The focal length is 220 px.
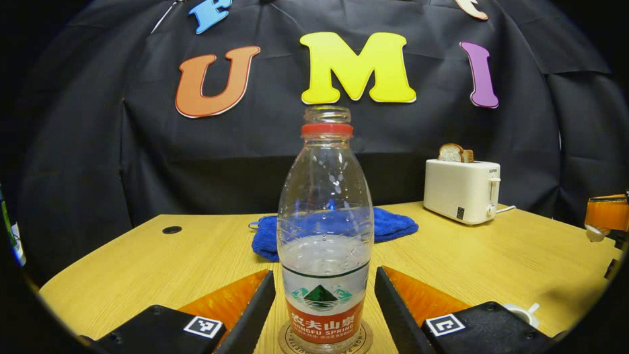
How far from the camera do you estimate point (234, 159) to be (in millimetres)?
547

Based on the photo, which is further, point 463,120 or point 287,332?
point 463,120

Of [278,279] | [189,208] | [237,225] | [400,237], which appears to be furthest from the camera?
[189,208]

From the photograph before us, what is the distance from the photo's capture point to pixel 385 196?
0.577 meters

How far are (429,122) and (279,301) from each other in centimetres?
60.4

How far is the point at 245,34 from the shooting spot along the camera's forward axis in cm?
54.2

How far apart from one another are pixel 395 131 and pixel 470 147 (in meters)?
0.281

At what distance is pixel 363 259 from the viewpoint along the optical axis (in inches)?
4.38

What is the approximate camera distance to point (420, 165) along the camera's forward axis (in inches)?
21.99

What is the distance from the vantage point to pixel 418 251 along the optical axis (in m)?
0.298

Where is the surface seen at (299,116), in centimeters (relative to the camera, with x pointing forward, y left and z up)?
(53.7, 4.0, 17.9)

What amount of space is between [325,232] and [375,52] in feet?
2.100

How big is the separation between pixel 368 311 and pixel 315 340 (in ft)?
0.290

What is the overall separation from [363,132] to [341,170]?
1.502 feet

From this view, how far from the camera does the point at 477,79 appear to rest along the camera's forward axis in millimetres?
491

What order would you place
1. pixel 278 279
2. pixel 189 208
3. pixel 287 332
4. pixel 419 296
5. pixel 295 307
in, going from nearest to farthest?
pixel 419 296 → pixel 295 307 → pixel 287 332 → pixel 278 279 → pixel 189 208

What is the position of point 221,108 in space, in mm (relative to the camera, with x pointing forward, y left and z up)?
(543, 265, 221)

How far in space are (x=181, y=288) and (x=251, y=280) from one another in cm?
18.8

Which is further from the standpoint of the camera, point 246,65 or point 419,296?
point 246,65

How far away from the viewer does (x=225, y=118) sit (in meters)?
0.542

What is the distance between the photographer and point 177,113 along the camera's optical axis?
1.786ft

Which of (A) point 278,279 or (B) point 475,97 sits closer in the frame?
(A) point 278,279

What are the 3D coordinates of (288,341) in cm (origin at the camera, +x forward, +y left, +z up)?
(13.8, 2.7, -16.7)
